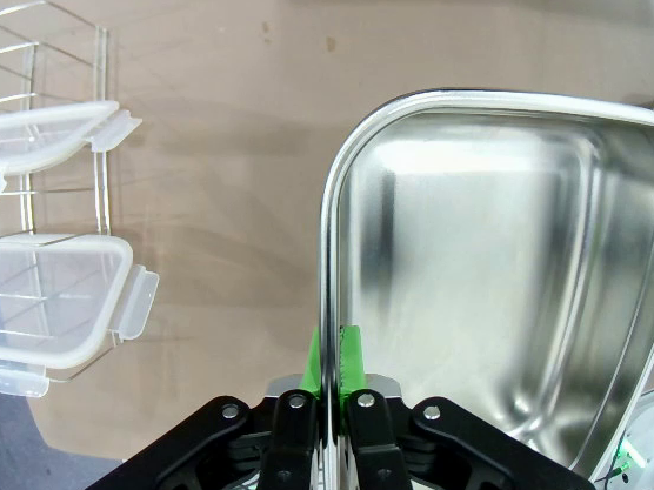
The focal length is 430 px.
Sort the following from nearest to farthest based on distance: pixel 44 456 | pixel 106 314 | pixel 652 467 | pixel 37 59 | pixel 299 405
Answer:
pixel 299 405 → pixel 106 314 → pixel 37 59 → pixel 652 467 → pixel 44 456

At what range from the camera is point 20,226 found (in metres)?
0.351

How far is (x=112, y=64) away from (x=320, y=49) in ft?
0.632

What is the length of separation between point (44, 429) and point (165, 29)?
464 millimetres

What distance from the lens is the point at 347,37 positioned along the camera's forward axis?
34.0 cm

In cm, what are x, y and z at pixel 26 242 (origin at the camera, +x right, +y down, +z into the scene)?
(-28.0, 0.0, 32.8)

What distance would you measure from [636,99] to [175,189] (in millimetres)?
484

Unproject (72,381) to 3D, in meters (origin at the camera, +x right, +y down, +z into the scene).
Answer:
(-0.274, 0.149, 0.387)

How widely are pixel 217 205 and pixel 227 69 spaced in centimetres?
11.9

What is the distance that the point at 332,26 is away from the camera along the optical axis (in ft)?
1.107

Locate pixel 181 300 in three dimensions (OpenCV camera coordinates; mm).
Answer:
(-133, 51, 374)

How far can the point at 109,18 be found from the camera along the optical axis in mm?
325

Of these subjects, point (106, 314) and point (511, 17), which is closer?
point (106, 314)

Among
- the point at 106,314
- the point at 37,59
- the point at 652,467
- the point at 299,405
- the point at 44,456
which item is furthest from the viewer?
the point at 44,456

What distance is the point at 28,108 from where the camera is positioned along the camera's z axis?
13.08 inches

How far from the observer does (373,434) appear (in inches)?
3.83

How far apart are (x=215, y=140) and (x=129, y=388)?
0.264m

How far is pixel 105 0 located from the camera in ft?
1.053

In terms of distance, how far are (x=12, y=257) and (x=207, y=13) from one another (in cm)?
28.4

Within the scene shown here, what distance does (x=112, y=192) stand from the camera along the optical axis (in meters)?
0.354

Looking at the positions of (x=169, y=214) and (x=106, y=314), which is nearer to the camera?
(x=106, y=314)

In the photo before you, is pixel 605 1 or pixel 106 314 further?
pixel 605 1

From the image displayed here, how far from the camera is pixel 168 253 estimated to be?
36.6 centimetres
